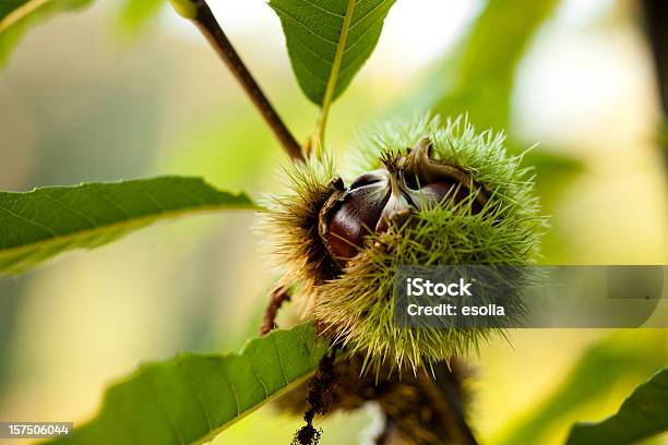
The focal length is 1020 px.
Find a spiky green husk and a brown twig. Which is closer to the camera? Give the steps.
Spiky green husk: at (414, 243), depth ≈ 24.0 cm
Brown twig: at (273, 309), depth ≈ 27.3 cm
Comparison: 24.0 < 27.3
Closer: spiky green husk
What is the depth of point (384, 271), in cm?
24.2
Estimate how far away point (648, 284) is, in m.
0.294
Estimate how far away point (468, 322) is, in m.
0.241
